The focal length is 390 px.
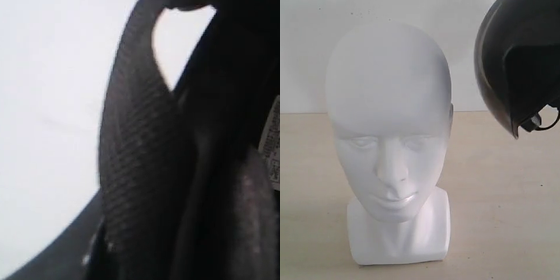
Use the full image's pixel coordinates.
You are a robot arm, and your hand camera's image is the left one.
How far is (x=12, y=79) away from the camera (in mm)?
706

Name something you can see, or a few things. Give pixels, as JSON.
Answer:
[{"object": "woven strap", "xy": [133, 173]}]

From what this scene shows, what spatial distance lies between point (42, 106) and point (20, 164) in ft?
0.71

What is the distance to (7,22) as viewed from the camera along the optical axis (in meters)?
0.61

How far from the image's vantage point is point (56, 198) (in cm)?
92.8

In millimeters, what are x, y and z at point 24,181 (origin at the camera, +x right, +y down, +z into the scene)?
(-264, 93, 934)

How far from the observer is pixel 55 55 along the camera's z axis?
620 mm

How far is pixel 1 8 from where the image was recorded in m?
0.59

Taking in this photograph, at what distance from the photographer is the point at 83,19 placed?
54.3cm

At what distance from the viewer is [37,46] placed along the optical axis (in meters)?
0.62

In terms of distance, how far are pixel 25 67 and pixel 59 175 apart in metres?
0.28

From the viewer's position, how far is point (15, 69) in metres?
0.68

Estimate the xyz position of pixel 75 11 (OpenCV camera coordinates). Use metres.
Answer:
(-0.089, -0.178, 0.539)
